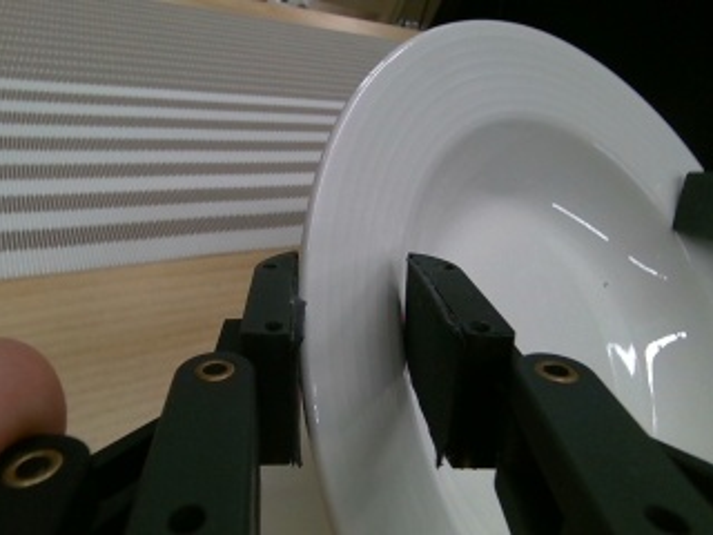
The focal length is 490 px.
Operator: distance camera the mat at pixel (x=108, y=143)
Round it. Tell me briefly.
Robot: It's 10 inches away.
Operator: So how much further back is the spot at pixel (x=18, y=277) than the spot at pixel (x=395, y=429), then? Round it. Tell me briefly.
Robot: Looks like 3 inches.
Operator: Estimate how far from the lens the spot at pixel (x=689, y=304) is. Round it. Tell me briefly.
Robot: Estimated at 8 inches.
Operator: I'd like the distance from the camera to the spot at pixel (x=32, y=219). Round it. Tell me briefly.
Robot: I'd estimate 8 inches.
Operator: Not the pixel distance, the real one: how far is the spot at pixel (x=462, y=159) from the mat at pixel (x=108, y=143)? Round it. Tell me briefly.
Robot: That's roughly 8 inches.
Operator: Estimate the camera's range to the spot at pixel (x=462, y=159). Round it. Tell me briefly.
Robot: 6 inches or so.
